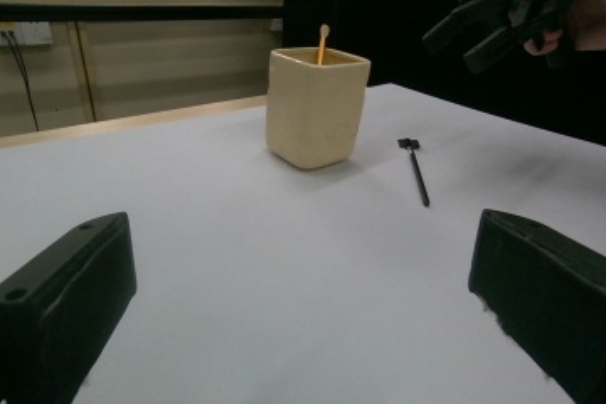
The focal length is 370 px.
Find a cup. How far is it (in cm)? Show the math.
Position in the image: (317, 105)
Endpoints: (312, 168), (319, 65)
Size in pixels = sqrt((319 - 312)^2 + (168 - 65)^2) = 103 px
Actual size ≈ 10.2 cm
Distance from the camera = focal length * actual size / size in pixels = 370 * 10.2 / 103 = 36.6 cm
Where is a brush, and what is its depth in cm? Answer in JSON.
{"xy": [416, 169], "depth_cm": 40.5}
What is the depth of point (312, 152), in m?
0.372
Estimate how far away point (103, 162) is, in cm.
37.6
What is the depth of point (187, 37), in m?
1.561
